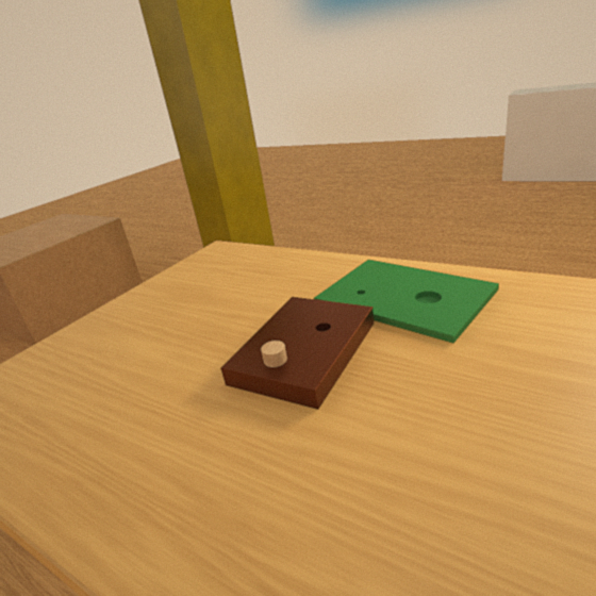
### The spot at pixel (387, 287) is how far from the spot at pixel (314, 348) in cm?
16.6 centimetres

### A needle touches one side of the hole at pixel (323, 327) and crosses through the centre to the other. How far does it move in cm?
1.7 centimetres

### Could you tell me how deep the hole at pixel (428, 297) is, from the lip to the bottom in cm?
0.8 centimetres

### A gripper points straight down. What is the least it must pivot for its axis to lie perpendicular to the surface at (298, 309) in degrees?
0°

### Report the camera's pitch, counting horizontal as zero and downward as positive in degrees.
28°

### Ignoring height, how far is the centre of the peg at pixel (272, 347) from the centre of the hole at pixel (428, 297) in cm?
20.8 centimetres

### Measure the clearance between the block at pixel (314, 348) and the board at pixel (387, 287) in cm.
0.5 centimetres

